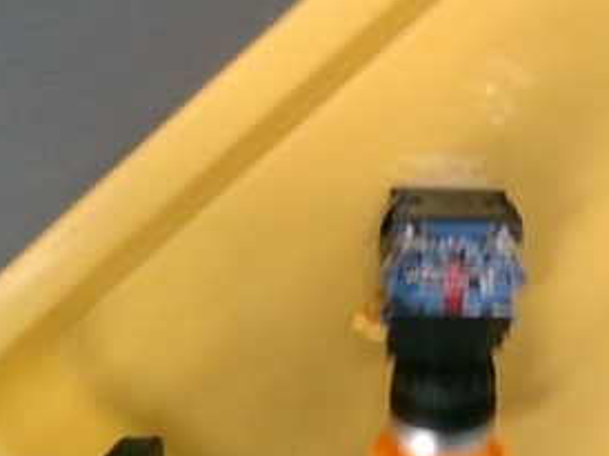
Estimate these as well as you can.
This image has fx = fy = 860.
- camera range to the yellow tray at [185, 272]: 24.5 centimetres
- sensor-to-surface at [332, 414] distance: 25.9 centimetres
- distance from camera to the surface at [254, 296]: 24.7 centimetres
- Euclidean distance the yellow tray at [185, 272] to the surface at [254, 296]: 2.0 centimetres
